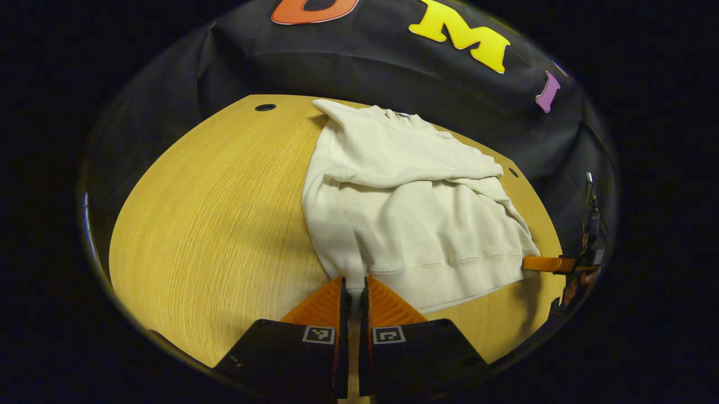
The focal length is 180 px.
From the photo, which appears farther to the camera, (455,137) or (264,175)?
(455,137)

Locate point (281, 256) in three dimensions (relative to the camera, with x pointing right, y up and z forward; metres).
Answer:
(-0.070, -0.052, 0.146)

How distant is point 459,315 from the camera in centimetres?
13.2

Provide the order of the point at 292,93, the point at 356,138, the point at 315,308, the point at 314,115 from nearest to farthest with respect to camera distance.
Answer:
1. the point at 315,308
2. the point at 356,138
3. the point at 314,115
4. the point at 292,93

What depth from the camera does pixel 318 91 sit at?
433mm

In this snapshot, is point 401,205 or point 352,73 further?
point 352,73

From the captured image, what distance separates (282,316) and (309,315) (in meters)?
0.052

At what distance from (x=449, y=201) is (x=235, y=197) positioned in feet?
0.907

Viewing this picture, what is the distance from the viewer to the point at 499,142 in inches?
20.05

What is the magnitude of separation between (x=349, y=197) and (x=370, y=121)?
170 mm

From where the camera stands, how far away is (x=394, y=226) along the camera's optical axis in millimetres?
173

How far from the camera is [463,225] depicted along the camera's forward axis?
0.651 feet

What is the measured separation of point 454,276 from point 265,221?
207mm

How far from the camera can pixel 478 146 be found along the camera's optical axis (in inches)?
19.59

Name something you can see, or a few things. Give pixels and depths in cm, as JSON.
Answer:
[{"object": "yellow wood-grain table", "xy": [213, 224], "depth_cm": 14.3}, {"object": "cream-white long-sleeved sweatshirt", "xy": [415, 213], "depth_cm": 19.6}]

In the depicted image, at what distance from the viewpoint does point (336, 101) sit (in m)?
0.426

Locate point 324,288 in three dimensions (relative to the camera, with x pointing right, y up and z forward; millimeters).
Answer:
(-25, -71, 120)

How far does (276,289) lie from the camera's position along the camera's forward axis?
0.412ft
